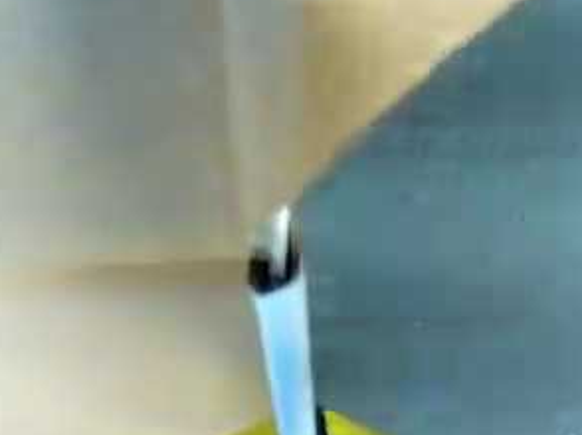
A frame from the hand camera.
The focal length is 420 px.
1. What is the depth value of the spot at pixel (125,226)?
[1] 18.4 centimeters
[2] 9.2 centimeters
2
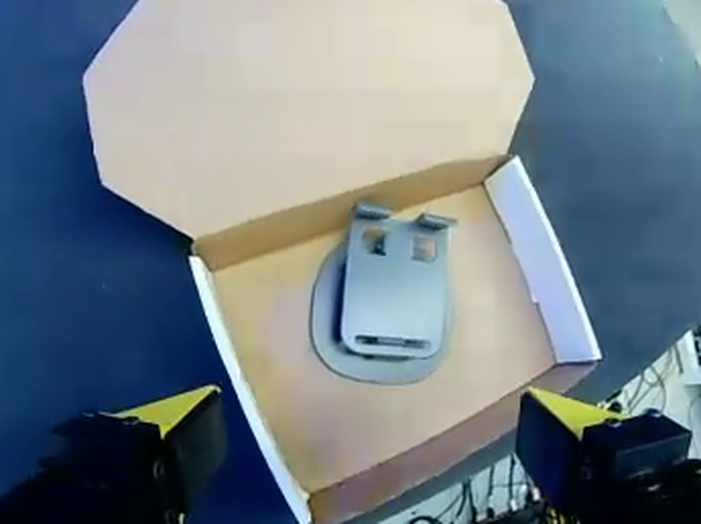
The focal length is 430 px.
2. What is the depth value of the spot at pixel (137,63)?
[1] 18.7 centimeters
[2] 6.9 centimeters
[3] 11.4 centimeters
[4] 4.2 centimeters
1
